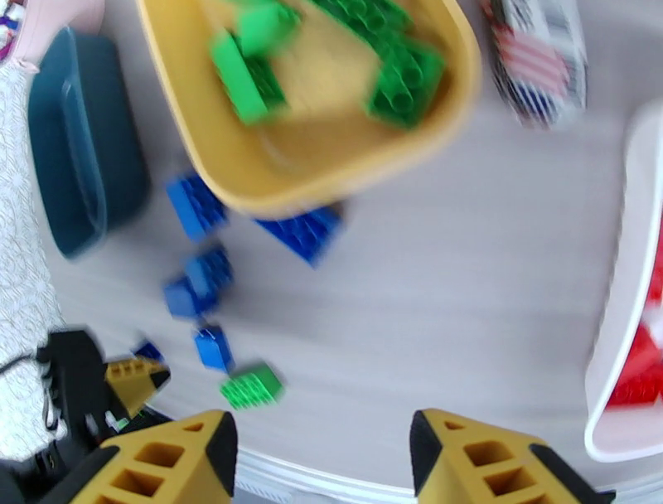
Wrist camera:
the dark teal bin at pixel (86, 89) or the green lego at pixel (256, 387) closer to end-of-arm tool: the green lego
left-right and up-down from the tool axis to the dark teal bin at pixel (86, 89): 21.2 cm left and 11.3 cm up
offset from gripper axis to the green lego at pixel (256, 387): 6.8 cm left and 15.9 cm down
